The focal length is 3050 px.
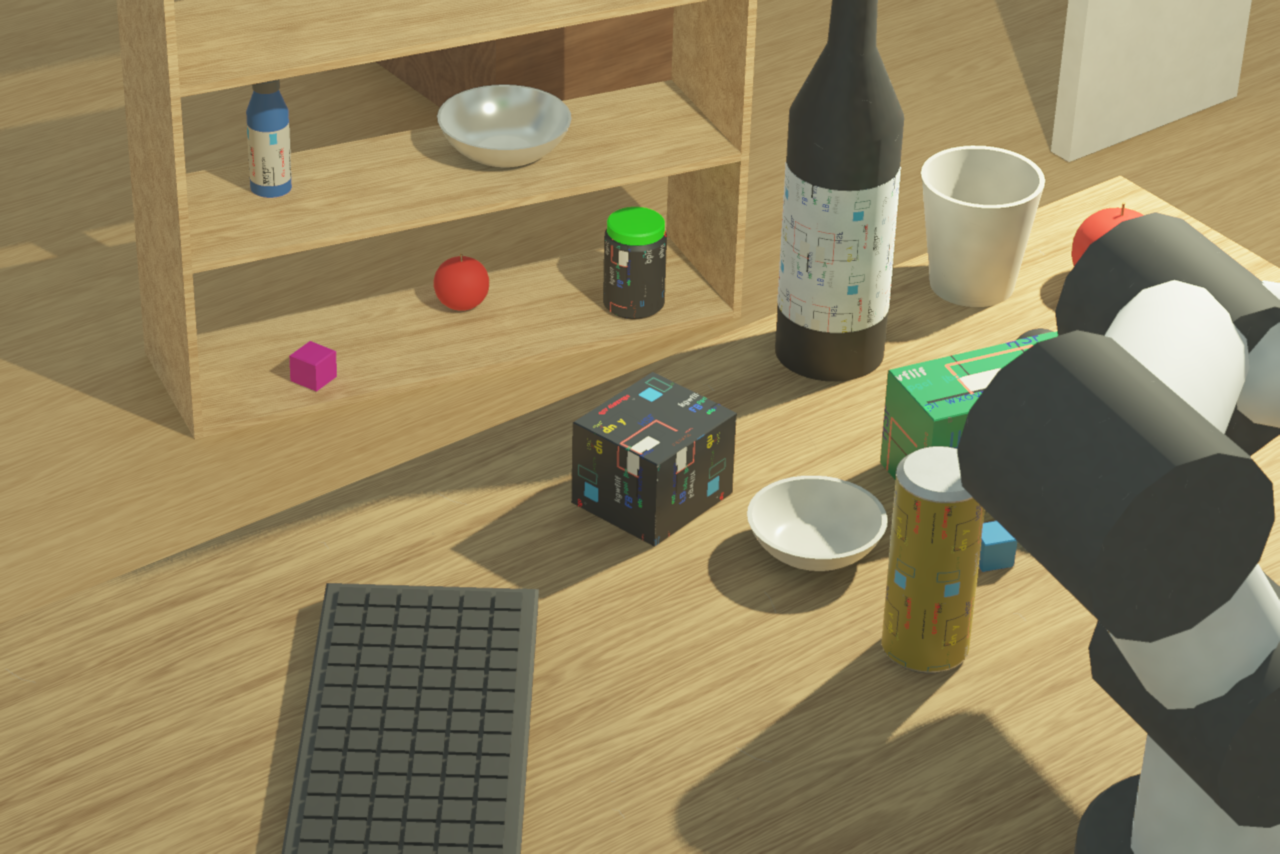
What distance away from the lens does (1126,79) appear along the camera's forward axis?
389.4cm

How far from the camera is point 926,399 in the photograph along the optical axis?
6.338 feet

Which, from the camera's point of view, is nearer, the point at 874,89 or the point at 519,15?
the point at 874,89

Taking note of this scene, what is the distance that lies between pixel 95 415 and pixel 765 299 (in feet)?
2.629

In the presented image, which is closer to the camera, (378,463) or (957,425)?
(957,425)

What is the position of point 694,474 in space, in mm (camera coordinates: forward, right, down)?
(1922, 34, 30)

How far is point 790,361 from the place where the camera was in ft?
6.843

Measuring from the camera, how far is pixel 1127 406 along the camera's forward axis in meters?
1.423

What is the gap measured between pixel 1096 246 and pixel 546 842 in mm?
467

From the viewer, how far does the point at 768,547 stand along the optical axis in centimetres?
188.6

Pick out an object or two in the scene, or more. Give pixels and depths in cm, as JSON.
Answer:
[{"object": "can", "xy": [931, 564], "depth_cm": 177.2}, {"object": "block", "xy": [996, 548], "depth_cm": 189.9}]

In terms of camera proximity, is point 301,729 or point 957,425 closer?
point 301,729

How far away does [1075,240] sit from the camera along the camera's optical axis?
2165 millimetres

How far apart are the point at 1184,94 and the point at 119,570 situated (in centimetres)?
161.1

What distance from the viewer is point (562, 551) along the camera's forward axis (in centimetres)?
191.4

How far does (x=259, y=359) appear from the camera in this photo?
3468 mm

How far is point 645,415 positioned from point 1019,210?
0.349 metres

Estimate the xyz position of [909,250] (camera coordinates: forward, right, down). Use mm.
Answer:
(3720, 329, -215)
